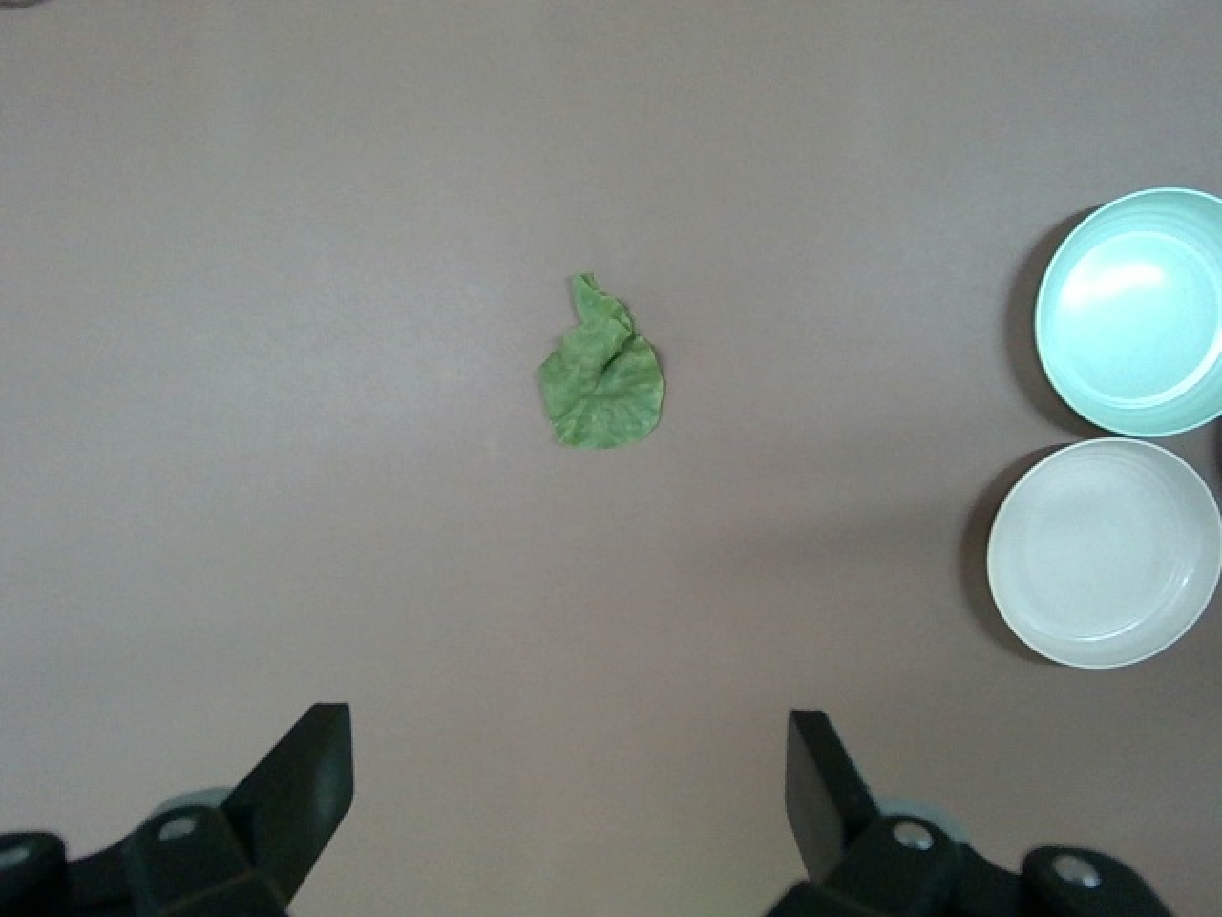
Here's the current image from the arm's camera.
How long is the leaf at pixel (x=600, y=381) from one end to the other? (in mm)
142 mm

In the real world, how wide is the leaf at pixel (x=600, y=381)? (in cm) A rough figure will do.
10 cm

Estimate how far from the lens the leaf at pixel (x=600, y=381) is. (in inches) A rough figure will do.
24 in

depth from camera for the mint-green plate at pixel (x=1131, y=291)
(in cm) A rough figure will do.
61 cm

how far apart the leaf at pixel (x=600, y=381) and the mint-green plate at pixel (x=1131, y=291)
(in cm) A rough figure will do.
45 cm

